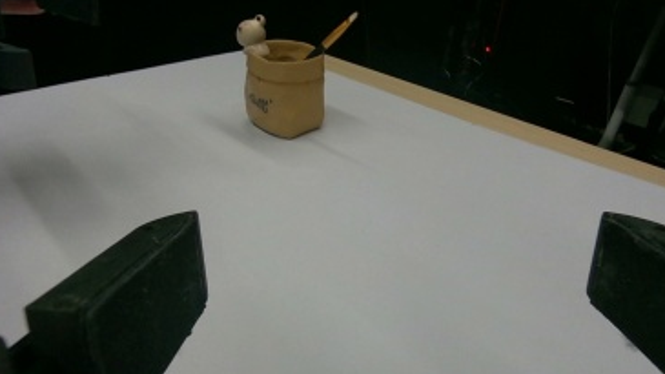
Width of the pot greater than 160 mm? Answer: No.
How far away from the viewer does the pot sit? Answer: The pot sits about 366 mm away.
